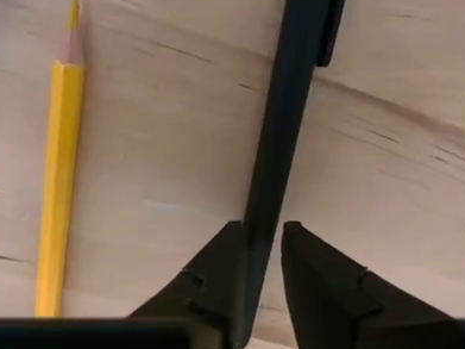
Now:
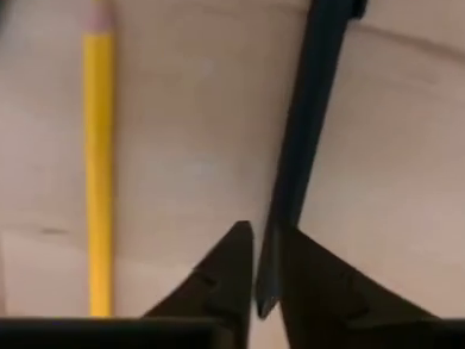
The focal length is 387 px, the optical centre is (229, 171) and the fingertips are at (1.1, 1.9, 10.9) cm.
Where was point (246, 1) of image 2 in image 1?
[216, 47]
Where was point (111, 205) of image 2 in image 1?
[66, 232]
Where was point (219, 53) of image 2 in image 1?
[188, 95]
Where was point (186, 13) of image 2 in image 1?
[158, 54]
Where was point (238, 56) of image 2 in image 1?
[206, 100]
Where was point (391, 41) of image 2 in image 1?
[355, 98]
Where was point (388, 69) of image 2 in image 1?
[351, 125]
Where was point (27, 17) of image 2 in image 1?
out of view
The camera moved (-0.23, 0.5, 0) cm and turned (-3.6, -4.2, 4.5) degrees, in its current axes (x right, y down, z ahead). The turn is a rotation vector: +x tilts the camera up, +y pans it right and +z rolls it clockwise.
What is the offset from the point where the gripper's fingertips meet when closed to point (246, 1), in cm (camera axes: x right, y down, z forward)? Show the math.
Same point in image 1: (216, 47)
Lens distortion: small
Corrected for the turn = (216, 47) rotated by (3.6, 4.2, -4.5) degrees = (234, 20)
Disparity in y = 20 − 1 = 19 px
Pixels from centre = 20 − 171 = -151 px
Depth = (focal length × move down − pixels from centre × move ahead) / disparity = (387 × 0.5 − (-151) × 0) / 19 = (193.5 − 0) / 19 = 193.5 / 19 = 10.2 cm
Right of the camera = (x − centre x) × depth / focal length = (246 − 229) × 10.2 / 387 = 0.4 cm
Down from the camera = (y − centre y) × depth / focal length = (1 − 171) × 10.2 / 387 = -4.5 cm
From the fingertips = (right, down, depth) − fingertips = (0.4, -4.5, 10.2) − (1.1, 1.9, 10.9) = (-0.7, -6.4, -0.7) cm
Would closing now pinch that exact spot? no
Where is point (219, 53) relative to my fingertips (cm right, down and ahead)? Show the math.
Same point in image 1: (188, 95)
Lens distortion: small
Corrected for the turn = (188, 95) rotated by (3.6, 4.2, -4.5) degrees = (209, 72)
Disparity in y = 72 − 53 = 19 px
Pixels from centre = 72 − 171 = -99 px
Depth = (focal length × move down − pixels from centre × move ahead) / disparity = (387 × 0.5 − (-99) × 0) / 19 = (193.5 − 0) / 19 = 193.5 / 19 = 10.2 cm
Right of the camera = (x − centre x) × depth / focal length = (219 − 229) × 10.2 / 387 = -0.3 cm
Down from the camera = (y − centre y) × depth / focal length = (53 − 171) × 10.2 / 387 = -3.1 cm
From the fingertips = (right, down, depth) − fingertips = (-0.3, -3.1, 10.2) − (1.1, 1.9, 10.9) = (-1.4, -5.0, -0.7) cm
Would closing now pinch that exact spot? no
